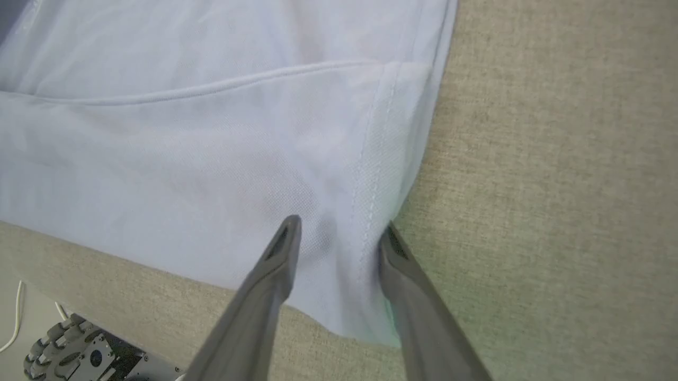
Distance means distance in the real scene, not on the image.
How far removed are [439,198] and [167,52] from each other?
0.178 metres

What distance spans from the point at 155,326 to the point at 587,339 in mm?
212

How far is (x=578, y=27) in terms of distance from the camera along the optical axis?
11.2 cm

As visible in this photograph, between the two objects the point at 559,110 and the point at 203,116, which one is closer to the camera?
the point at 559,110

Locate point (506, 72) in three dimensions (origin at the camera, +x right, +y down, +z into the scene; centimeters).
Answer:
(7.5, -5.2, 11.4)

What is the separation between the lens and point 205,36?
0.499ft

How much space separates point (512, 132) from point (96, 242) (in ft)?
0.799

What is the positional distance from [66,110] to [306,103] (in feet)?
0.564

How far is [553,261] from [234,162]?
0.152 metres

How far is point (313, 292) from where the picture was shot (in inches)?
4.77

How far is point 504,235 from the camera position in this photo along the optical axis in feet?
0.352

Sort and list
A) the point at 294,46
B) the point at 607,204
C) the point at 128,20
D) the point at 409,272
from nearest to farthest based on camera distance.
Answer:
the point at 409,272 → the point at 607,204 → the point at 294,46 → the point at 128,20

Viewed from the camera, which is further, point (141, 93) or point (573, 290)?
point (141, 93)

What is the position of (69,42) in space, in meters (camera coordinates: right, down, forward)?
(-0.194, -0.107, 0.177)

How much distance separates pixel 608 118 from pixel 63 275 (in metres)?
0.319

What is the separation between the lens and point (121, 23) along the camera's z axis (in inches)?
6.62

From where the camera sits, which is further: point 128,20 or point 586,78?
point 128,20

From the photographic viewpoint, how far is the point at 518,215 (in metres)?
0.107

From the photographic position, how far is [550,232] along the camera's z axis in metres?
0.104

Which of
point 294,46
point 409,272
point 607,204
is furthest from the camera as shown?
point 294,46

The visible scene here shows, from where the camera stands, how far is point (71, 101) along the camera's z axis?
167 millimetres

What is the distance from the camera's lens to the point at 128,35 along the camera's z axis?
0.166 metres

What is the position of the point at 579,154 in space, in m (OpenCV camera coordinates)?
(0.100, -0.015, 0.104)
